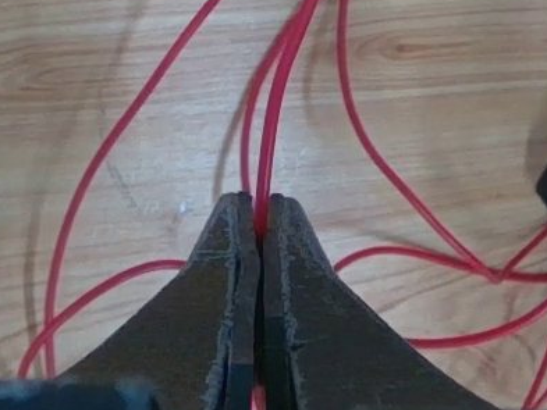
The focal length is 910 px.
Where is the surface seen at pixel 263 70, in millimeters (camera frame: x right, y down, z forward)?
(-2, -30, 198)

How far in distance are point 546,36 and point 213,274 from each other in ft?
0.470

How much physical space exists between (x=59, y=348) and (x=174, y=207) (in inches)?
1.56

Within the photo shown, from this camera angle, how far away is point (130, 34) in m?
0.186

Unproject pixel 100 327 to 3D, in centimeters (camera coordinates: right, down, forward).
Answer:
(-3.8, 2.7, 20.4)

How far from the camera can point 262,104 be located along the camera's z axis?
0.658ft

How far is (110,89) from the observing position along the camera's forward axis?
188mm

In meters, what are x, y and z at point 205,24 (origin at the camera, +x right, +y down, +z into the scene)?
(-0.015, -0.039, 0.191)

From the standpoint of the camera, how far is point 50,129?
0.612 ft

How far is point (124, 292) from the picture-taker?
20.3 cm

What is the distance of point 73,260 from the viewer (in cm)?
19.7

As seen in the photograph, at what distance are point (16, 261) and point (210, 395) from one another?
0.130 m

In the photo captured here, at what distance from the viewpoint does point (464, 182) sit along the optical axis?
0.737 feet

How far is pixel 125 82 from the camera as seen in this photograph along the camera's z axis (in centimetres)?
18.9

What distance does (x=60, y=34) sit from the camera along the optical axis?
0.181 meters
